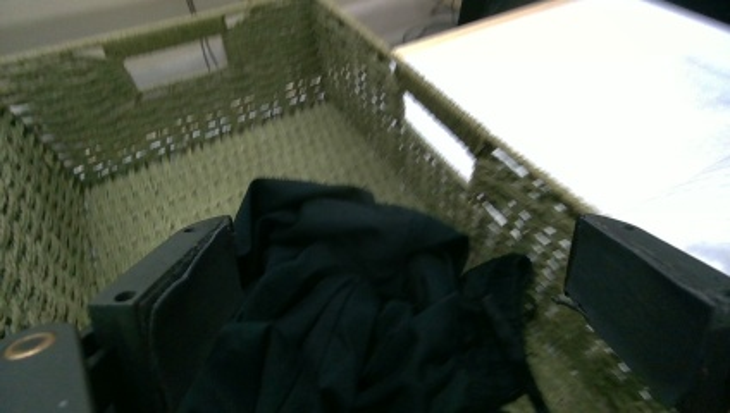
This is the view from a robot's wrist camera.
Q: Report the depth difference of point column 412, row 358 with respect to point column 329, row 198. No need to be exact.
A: Estimated -0.06 metres.
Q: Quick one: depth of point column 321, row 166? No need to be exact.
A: I'd say 0.34 metres.
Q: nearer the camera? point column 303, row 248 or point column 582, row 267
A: That's point column 582, row 267.
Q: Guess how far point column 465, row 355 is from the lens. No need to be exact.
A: Close to 0.21 metres.
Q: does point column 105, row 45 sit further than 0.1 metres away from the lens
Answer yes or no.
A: yes
